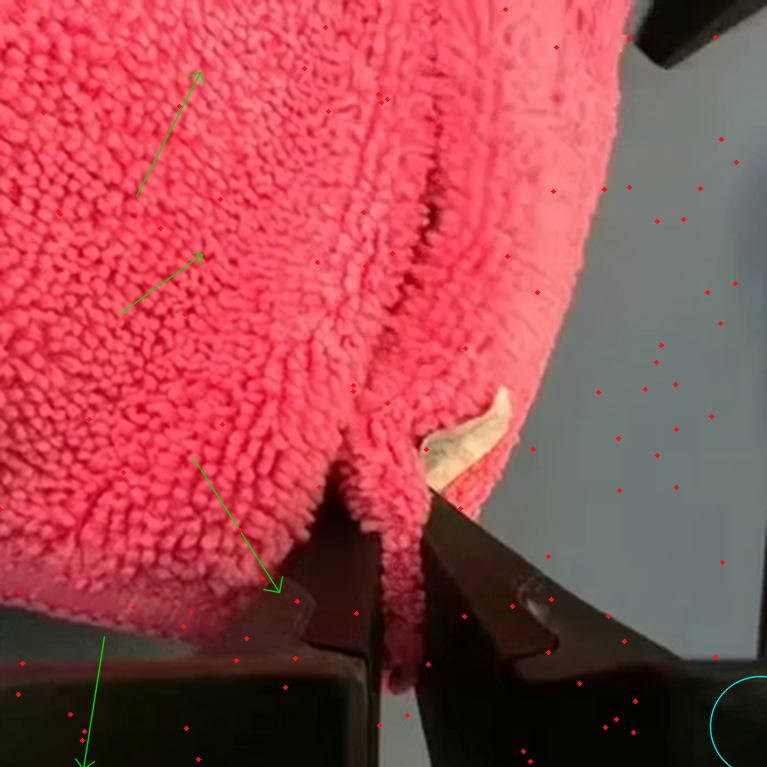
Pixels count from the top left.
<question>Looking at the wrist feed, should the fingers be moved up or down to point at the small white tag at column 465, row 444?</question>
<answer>Up.</answer>
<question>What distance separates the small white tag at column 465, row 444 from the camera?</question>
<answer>10.5 centimeters.</answer>
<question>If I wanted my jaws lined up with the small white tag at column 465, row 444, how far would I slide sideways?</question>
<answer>Right by 1.1 centimeters.</answer>
